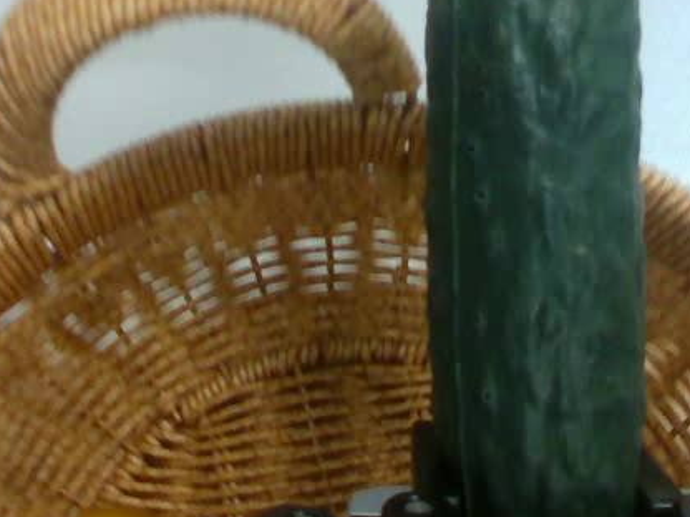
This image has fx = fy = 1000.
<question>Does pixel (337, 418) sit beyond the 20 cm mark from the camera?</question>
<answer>Yes.</answer>
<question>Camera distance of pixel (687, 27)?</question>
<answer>37.2 cm.</answer>
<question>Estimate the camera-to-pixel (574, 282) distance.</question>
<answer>13.5 cm.</answer>
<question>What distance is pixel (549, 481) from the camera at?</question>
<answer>13.7 cm.</answer>
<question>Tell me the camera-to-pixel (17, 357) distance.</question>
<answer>27.5 cm.</answer>
